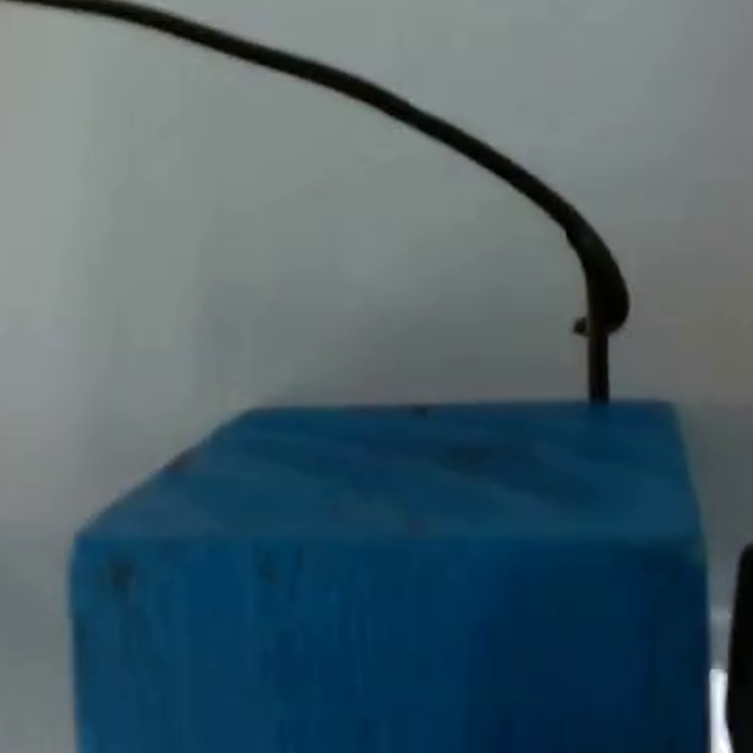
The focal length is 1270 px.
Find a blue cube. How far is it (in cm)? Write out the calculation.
Position in the image: (393, 573)
Edge pixels: (72, 577), (705, 577)
Apparent size = 705 - 72 = 633 px
True size: about 4.9 cm
Depth = focal length * true size / apparent size = 1270 * 4.9 / 633 = 9.8 cm
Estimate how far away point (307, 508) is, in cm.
10.9
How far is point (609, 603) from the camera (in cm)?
9.6
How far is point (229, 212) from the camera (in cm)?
15.1
